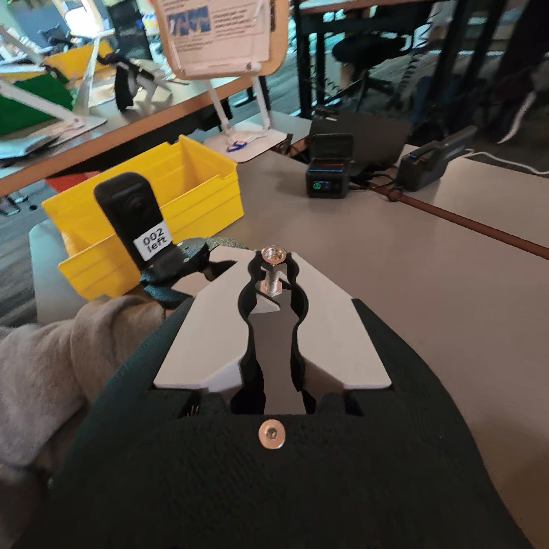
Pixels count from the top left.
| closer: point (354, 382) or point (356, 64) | Point (354, 382) |
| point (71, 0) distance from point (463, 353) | 7067 millimetres |
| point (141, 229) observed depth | 224 millimetres |
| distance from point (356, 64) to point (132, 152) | 2182 millimetres |
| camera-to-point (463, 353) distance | 243 millimetres |
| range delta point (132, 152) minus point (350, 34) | -1412 millimetres |
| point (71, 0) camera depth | 3942 millimetres |
